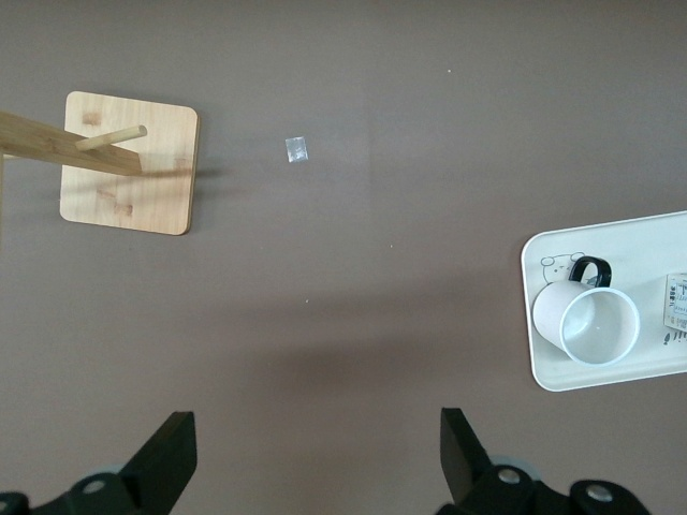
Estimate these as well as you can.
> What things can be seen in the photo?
Wooden stand, small shiny scrap, tray, mug, small white box-like item, black gripper fingers
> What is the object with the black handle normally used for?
Holding drinks
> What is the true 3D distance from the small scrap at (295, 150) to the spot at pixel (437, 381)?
Somewhere around 14.1 inches.
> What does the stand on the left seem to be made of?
Wood
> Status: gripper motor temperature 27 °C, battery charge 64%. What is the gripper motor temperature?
The gripper motor temperature is 27 °C.
